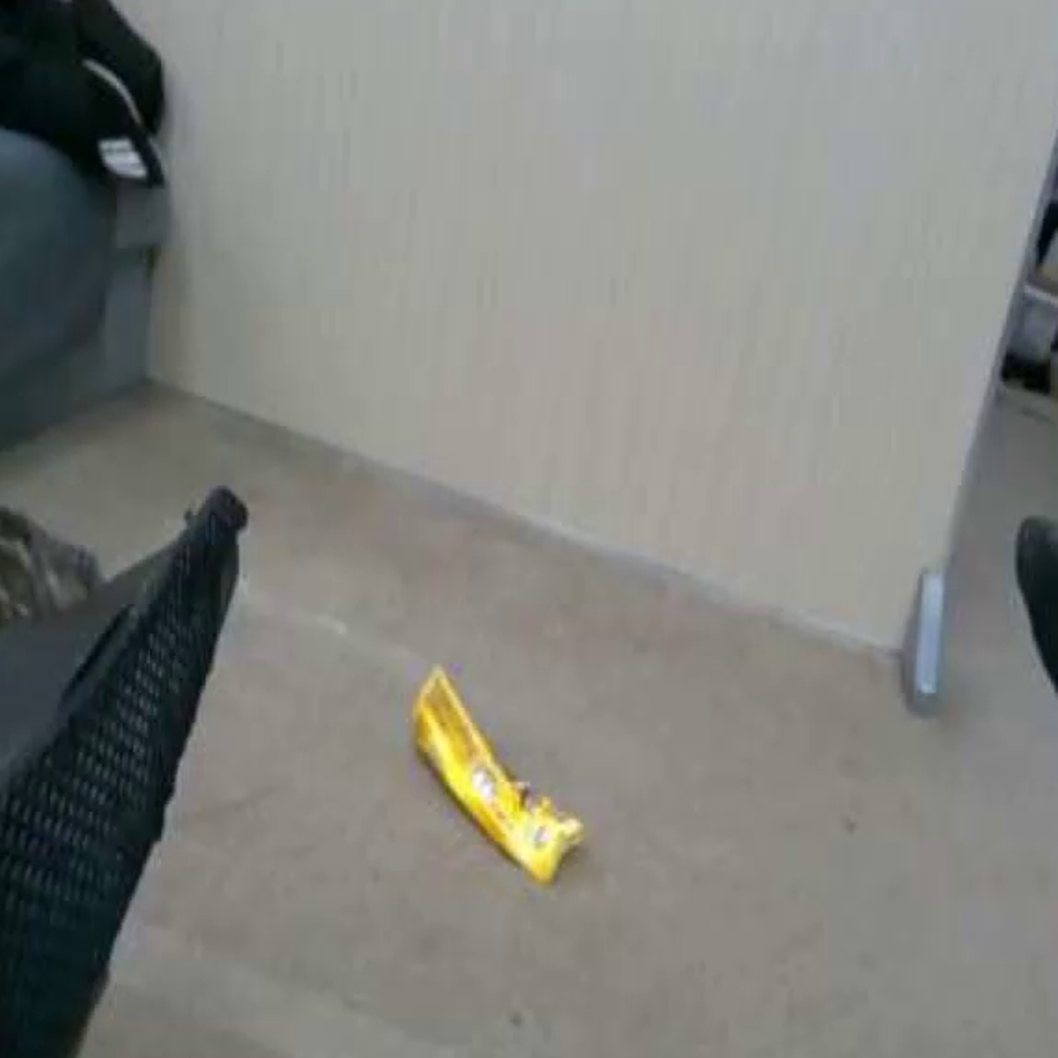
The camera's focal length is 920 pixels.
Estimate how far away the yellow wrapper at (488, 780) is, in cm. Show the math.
Physical size ≈ 18.2 cm
Opposite edges: (417, 701), (562, 862)
Size in pixels = √((562 − 417)² + (862 − 701)²) = 217 px
Depth = focal length × physical size / size in pixels = 920 × 18.2 / 217 = 77.2 cm
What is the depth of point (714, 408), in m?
1.28
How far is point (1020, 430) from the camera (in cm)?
295.8
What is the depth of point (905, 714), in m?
1.17
